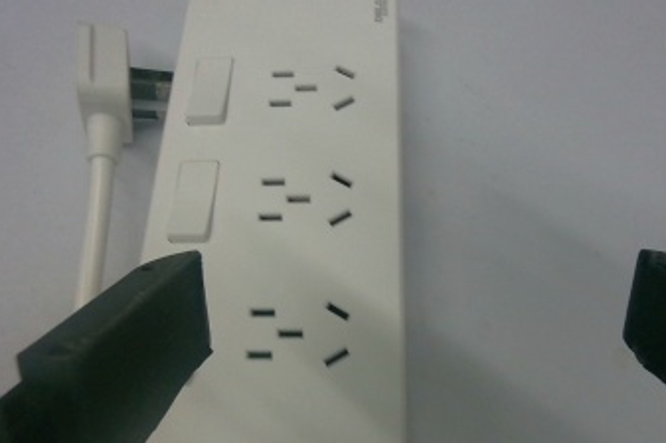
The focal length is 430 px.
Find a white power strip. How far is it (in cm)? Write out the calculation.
Position in the image: (275, 198)
Edge pixels: (147, 237), (400, 237)
Size in the image = 400 − 147 = 253 px
True size ≈ 8.2 cm
Depth = focal length × true size ÷ size in the image = 430 × 8.2 ÷ 253 = 13.9 cm
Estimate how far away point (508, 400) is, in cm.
14.2
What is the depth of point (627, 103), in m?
0.176
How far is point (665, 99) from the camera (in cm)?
17.6
